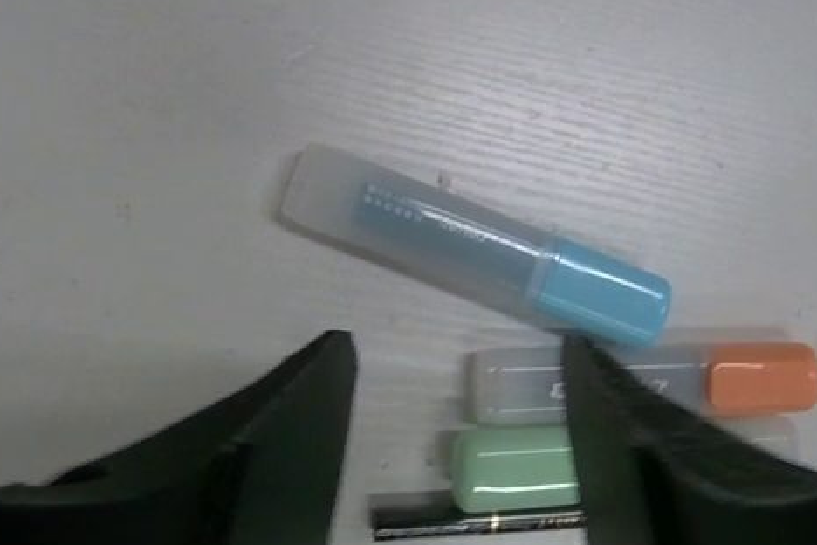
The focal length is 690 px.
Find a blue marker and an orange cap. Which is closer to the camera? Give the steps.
Blue marker: at (444, 238), depth: about 19.0 cm
Orange cap: at (758, 378), depth: about 21.5 cm
Compare the depths: 19.0 < 21.5
Answer: blue marker
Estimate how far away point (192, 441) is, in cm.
8.7
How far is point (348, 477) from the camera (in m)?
0.199
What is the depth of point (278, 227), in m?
0.194
